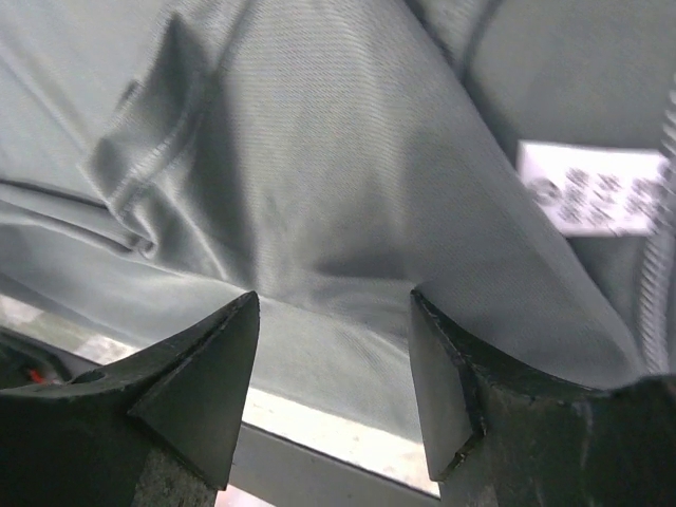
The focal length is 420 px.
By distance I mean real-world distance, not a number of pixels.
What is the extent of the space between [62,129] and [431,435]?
0.661 ft

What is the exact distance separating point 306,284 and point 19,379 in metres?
0.469

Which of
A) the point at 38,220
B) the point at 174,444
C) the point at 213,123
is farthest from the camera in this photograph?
the point at 38,220

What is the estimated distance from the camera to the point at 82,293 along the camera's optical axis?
0.295m

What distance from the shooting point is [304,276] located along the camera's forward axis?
0.171 m

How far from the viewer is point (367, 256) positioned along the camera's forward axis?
149mm

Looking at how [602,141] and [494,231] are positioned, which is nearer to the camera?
[602,141]

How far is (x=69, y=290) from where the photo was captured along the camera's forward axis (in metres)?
0.307

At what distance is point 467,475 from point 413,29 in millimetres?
97

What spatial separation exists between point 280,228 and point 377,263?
41mm

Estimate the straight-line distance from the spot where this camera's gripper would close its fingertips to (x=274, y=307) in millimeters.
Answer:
54

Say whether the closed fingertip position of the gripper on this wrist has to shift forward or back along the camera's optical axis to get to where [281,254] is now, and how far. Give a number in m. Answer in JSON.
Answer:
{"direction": "forward", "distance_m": 0.020}

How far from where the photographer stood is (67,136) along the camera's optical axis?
0.191m

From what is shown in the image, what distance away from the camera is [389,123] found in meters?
0.116

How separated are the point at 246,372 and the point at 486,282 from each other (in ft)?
0.265

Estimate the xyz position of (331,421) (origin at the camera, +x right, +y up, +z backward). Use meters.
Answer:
(-0.009, -0.097, -0.235)

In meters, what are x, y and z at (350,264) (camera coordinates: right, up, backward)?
(0.001, -0.005, -0.155)

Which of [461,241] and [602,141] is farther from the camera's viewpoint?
[461,241]

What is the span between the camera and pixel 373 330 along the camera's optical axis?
17.1cm

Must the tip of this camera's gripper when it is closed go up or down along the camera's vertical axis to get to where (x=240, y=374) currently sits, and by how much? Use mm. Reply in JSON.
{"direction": "down", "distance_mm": 18}

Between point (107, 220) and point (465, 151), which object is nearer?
point (465, 151)

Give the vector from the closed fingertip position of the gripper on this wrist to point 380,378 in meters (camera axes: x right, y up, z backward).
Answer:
(0.021, -0.039, -0.039)

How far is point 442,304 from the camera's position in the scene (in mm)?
146

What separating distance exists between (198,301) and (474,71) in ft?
0.599

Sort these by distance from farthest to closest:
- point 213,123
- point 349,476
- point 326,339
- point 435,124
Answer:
point 349,476
point 326,339
point 213,123
point 435,124

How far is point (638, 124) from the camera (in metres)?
0.090

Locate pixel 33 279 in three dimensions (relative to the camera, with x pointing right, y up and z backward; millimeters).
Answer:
(-250, -22, -328)
